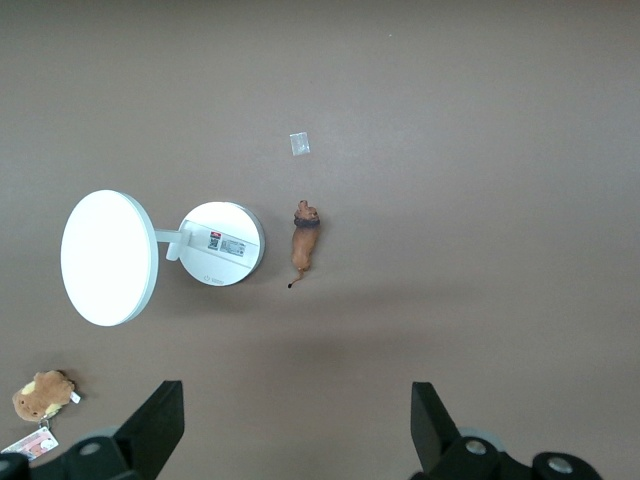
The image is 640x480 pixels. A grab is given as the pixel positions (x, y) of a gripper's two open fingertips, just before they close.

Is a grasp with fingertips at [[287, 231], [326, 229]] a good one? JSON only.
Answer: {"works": true}

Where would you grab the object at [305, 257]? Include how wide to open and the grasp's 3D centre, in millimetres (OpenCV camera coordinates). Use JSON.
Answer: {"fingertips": [[287, 233], [325, 238]], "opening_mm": 50, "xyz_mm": [-22, -11, 519]}

